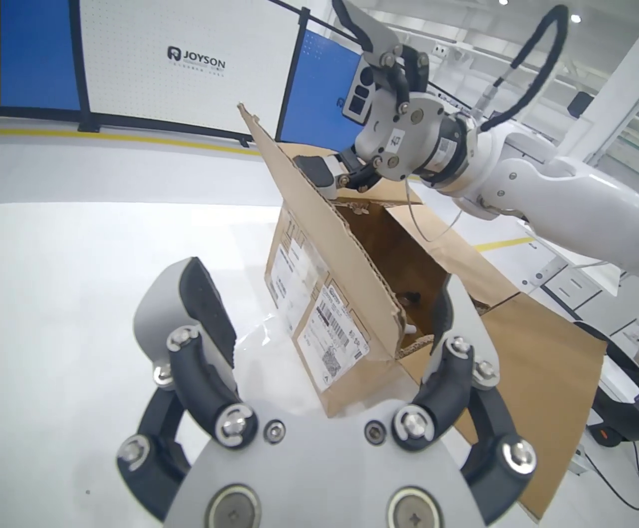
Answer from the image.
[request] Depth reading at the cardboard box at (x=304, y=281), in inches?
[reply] Roughly 11.0 inches.
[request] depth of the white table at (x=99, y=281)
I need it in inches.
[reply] Roughly 12.1 inches.
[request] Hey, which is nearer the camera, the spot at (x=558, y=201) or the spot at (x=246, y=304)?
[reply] The spot at (x=558, y=201).
